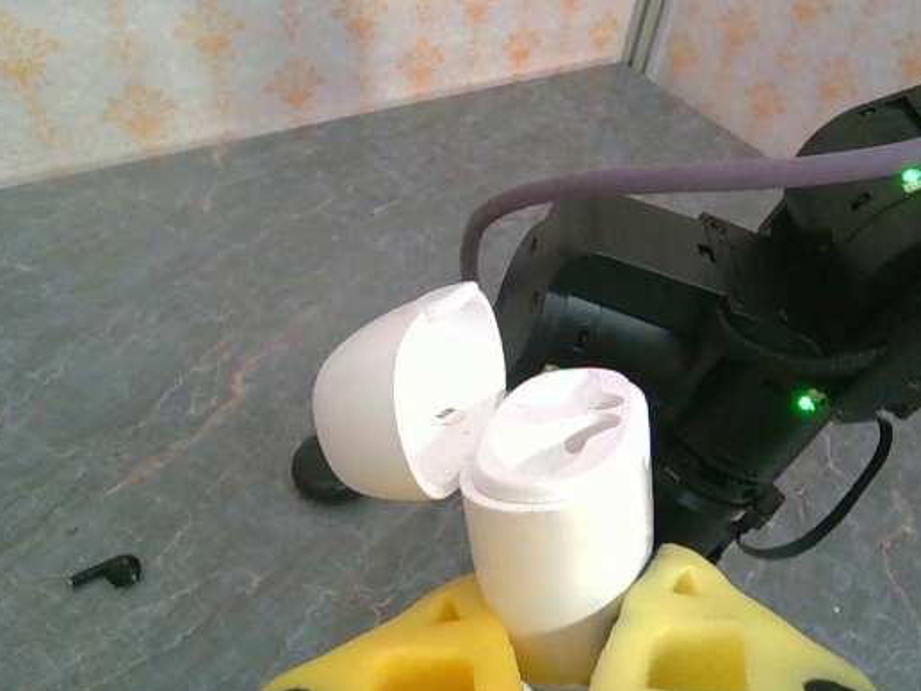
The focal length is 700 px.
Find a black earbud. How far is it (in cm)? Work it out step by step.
Position in the image: (105, 572)
Edge pixels: (81, 571), (141, 571)
Apparent size = 141 - 81 = 60 px
Real size ~ 2.9 cm
Distance = focal length * real size / apparent size = 700 * 2.9 / 60 = 33.8 cm
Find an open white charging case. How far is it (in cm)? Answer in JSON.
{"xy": [563, 503], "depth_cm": 7.1}
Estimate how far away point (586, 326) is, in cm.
21.0
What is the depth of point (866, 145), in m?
0.206
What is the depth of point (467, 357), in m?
0.096
